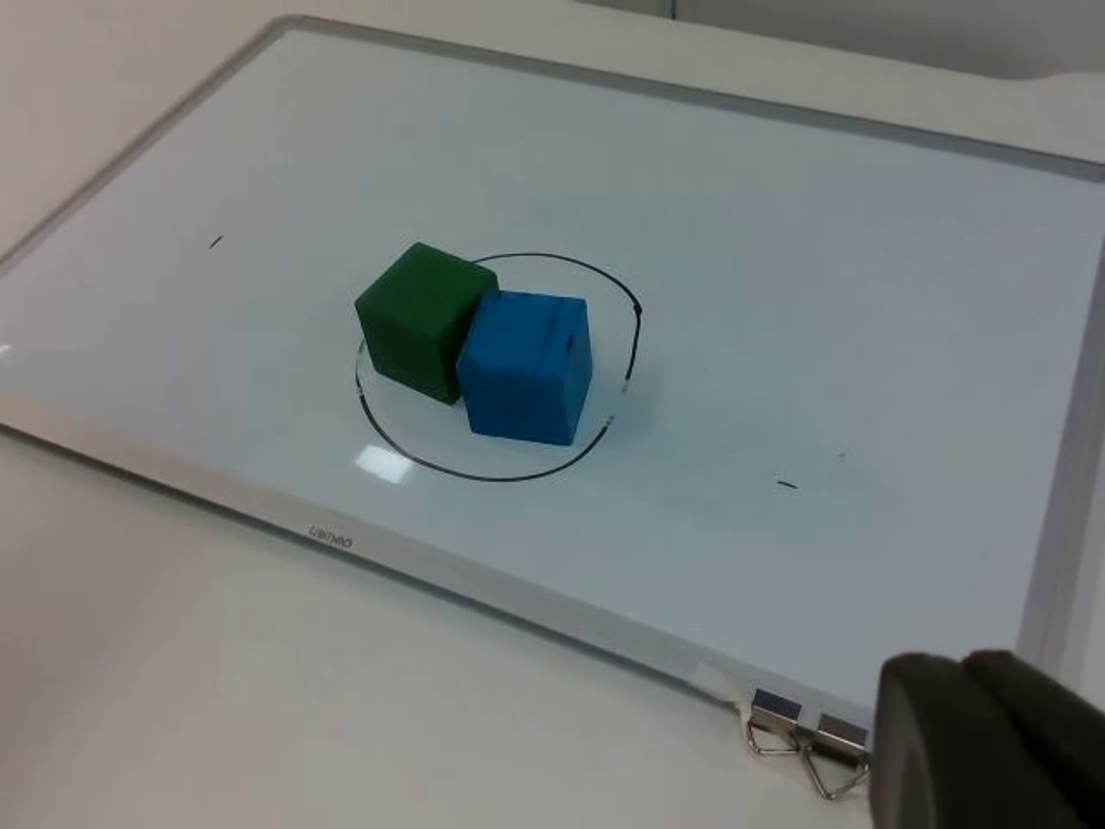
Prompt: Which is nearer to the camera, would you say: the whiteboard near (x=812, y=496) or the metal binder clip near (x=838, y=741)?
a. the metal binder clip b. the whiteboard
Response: a

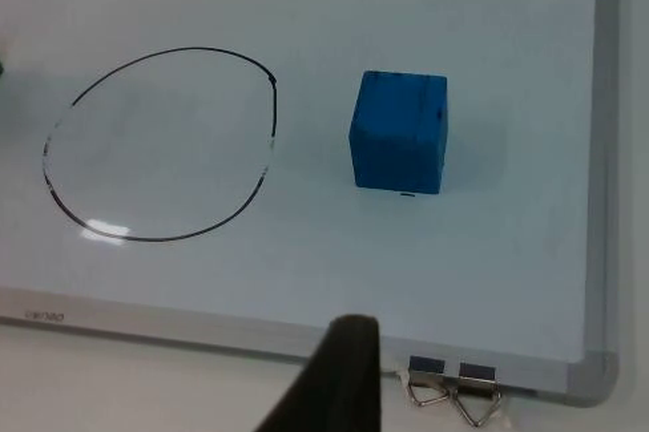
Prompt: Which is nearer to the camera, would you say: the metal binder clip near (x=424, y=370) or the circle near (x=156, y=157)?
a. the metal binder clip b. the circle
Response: a

